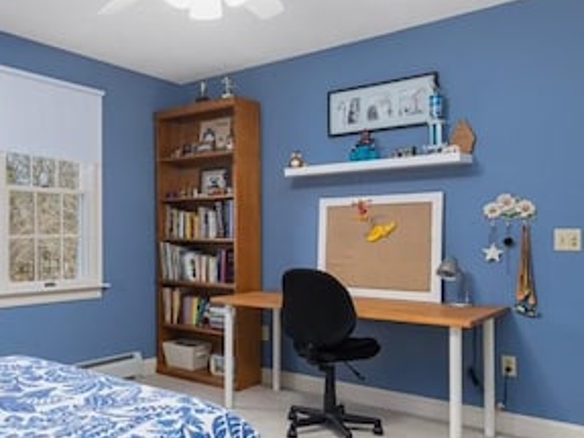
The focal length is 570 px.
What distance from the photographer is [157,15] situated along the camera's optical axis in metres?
3.34

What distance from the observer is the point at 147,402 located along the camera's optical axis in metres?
1.70

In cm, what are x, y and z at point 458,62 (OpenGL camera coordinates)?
(96, 94, -374)

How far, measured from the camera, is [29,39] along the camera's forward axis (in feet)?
11.8

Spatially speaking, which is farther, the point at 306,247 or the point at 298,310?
the point at 306,247

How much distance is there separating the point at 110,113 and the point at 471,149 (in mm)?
2502

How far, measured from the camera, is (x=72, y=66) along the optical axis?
3.91 metres

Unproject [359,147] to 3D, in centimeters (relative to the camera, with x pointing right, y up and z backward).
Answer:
(41, 47, -396)

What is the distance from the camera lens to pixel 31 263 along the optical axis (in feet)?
12.0

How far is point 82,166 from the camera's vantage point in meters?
4.04

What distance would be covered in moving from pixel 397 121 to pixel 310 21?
2.81 ft

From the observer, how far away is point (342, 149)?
4135 mm

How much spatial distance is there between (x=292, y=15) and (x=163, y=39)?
883mm

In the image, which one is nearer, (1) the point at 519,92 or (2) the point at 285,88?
(1) the point at 519,92

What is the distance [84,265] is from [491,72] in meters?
2.94

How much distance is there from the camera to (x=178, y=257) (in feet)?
14.9

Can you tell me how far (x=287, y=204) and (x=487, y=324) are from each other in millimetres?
1607

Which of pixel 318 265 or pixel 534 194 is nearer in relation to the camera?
pixel 534 194

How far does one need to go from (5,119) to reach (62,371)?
2.13m

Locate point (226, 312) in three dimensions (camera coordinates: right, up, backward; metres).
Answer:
(-0.44, -0.61, -3.70)

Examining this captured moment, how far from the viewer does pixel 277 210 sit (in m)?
4.39
